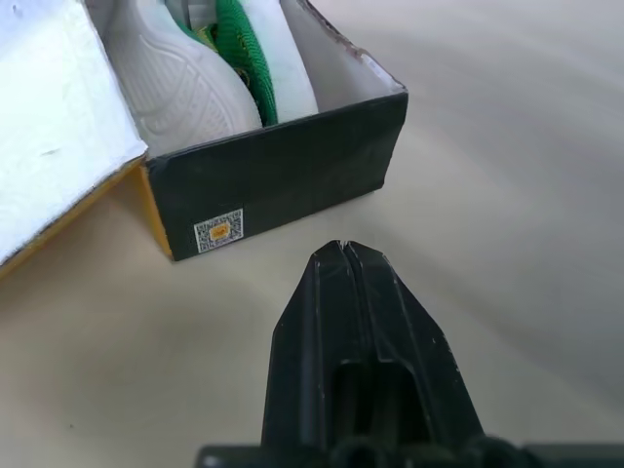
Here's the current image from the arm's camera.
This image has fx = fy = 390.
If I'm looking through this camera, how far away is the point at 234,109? Maybe 169 mm.
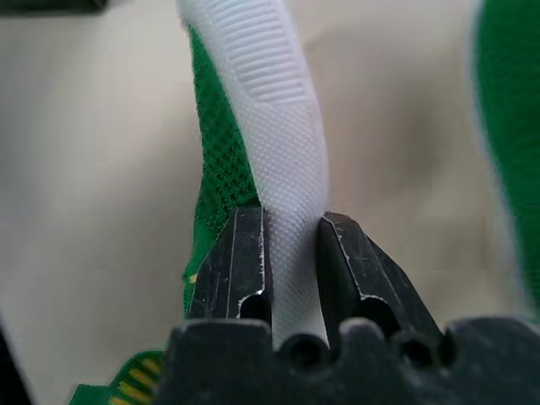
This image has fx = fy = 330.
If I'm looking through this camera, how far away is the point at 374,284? Maybe 65 mm.
